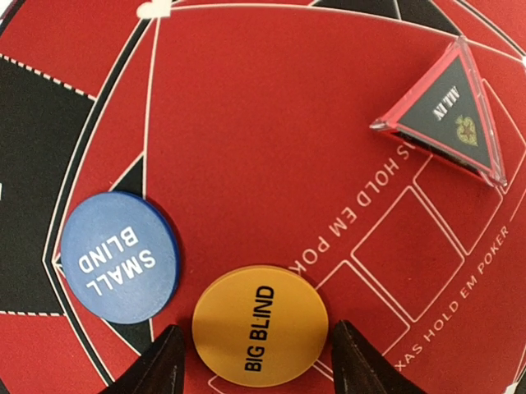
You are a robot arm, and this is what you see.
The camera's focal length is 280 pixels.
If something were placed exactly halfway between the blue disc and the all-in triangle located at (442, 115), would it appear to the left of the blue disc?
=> No.
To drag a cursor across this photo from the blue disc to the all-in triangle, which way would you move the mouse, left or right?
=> Right.
